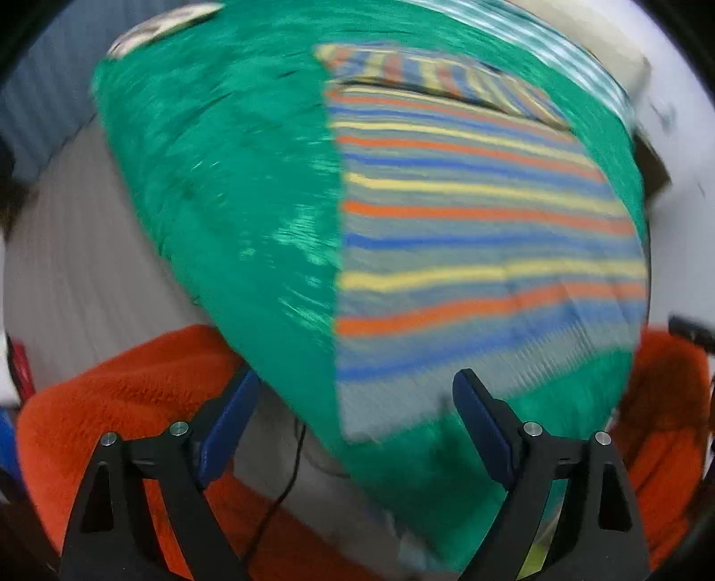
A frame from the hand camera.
<question>what is distance of the surface at (573, 301) to the camera
(in centimetres) Use a full sentence.</question>
<answer>The photo places the surface at (573, 301) at a depth of 18.5 centimetres.</answer>
<question>what is distance of the surface at (527, 176) to the camera
(in centimetres) Use a full sentence.</question>
<answer>The distance between the lens and the surface at (527, 176) is 23.8 centimetres.</answer>
<question>Tell me if the surface at (509, 235) is farther away than the surface at (443, 406).</question>
<answer>Yep</answer>
<question>Give the depth of the surface at (331, 412) relative to the camera. (in centimetres) Use a full sentence.</question>
<answer>The camera's distance to the surface at (331, 412) comes out to 15.2 centimetres.</answer>
